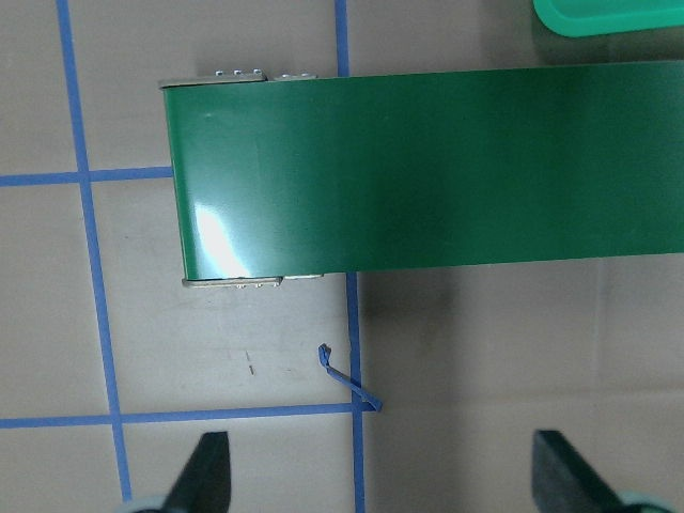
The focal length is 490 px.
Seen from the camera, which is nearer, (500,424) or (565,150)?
(565,150)

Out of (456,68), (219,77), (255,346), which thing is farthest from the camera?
(255,346)

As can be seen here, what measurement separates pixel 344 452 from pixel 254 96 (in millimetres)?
352

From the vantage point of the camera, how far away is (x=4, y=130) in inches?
17.38

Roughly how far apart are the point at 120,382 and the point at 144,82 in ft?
0.934

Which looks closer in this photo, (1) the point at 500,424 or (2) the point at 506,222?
(2) the point at 506,222

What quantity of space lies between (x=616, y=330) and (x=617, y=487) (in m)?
0.173

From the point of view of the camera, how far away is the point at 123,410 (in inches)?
19.29

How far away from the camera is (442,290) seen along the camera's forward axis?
0.474 metres

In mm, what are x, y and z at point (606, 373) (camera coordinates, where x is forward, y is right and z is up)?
(492, 259, -117)

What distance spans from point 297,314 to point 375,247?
4.94 inches

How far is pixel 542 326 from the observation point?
0.482 m

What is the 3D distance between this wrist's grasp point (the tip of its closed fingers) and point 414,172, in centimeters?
25.9

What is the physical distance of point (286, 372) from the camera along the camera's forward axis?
1.594 feet

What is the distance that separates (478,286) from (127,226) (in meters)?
0.335

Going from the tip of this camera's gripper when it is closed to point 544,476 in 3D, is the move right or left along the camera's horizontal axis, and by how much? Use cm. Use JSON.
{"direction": "right", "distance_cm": 4.3}

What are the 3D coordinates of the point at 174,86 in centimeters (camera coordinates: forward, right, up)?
(37.0, -12.9, 12.7)

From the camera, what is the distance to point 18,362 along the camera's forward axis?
1.572 feet

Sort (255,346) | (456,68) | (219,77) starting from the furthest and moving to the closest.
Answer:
(255,346) → (456,68) → (219,77)

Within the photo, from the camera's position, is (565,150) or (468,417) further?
(468,417)

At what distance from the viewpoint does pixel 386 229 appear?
1.284 ft

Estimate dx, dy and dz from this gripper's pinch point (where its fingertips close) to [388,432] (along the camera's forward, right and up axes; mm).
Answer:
(338, 30, -120)

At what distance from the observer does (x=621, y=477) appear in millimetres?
513

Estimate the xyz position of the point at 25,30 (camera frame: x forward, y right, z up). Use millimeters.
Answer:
(427, -280, 196)

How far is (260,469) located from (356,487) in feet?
0.330

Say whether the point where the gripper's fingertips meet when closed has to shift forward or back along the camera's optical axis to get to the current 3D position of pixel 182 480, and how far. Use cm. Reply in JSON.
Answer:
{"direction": "back", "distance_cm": 4.4}

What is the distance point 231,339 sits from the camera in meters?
0.479
